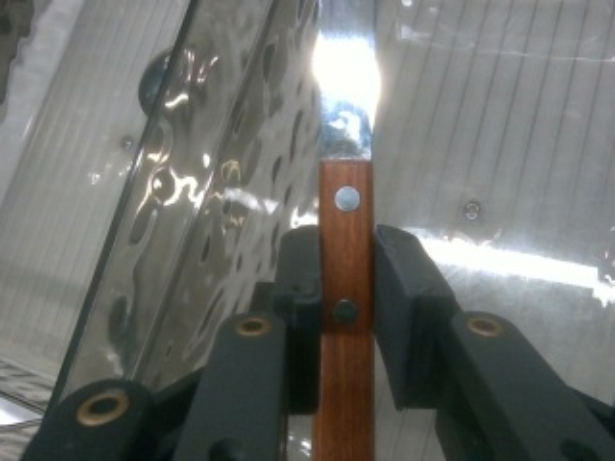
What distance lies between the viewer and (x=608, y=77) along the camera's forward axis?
0.578ft

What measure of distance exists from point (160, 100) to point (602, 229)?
172 millimetres

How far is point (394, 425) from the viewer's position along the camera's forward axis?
0.541 ft

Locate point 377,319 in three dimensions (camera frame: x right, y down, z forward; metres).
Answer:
(0.014, 0.018, 0.086)

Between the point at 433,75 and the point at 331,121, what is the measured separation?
5.17 inches

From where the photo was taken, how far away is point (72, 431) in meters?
0.050

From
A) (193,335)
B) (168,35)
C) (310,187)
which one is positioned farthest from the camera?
(168,35)

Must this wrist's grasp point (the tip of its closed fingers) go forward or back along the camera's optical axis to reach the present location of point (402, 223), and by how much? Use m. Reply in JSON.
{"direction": "forward", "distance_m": 0.070}

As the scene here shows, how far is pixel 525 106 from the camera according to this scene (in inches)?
7.16

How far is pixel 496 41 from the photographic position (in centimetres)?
19.2

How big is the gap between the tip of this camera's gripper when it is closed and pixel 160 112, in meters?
0.077

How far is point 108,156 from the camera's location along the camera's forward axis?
232mm

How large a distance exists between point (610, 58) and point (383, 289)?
17.2 centimetres

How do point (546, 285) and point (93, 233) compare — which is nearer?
point (546, 285)

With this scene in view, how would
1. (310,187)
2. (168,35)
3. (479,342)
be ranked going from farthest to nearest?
1. (168,35)
2. (310,187)
3. (479,342)

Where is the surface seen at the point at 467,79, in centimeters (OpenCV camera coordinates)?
(7.4, -6.9, 19.1)

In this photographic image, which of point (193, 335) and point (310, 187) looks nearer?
point (193, 335)

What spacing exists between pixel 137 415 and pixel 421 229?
0.147 metres

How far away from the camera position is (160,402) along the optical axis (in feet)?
0.196

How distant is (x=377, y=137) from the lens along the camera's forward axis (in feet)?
0.638

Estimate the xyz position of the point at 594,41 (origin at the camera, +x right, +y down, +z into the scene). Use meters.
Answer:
(0.126, -0.083, 0.181)

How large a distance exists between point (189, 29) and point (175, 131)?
0.034 m

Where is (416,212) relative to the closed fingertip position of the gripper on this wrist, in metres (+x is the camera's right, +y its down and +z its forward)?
(0.038, -0.015, 0.070)

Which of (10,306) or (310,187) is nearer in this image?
(310,187)

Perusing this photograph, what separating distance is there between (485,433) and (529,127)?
0.162m

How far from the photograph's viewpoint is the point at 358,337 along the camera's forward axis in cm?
8.6

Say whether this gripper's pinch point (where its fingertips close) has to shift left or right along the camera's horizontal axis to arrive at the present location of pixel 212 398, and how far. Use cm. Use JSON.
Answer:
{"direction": "left", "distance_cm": 2.1}
